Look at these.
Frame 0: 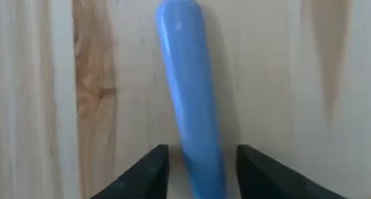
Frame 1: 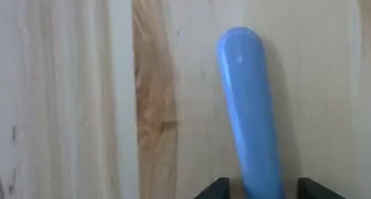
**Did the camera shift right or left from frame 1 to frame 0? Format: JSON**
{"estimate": "right"}

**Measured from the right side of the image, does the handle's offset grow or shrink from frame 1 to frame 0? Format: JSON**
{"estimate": "grow"}

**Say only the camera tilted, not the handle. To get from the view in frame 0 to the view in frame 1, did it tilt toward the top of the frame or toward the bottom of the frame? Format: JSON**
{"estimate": "toward the top of the frame"}

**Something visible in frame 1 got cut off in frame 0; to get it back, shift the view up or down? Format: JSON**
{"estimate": "up"}

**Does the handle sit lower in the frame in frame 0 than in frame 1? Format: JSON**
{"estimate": "no"}

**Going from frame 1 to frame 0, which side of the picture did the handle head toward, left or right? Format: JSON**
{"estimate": "left"}

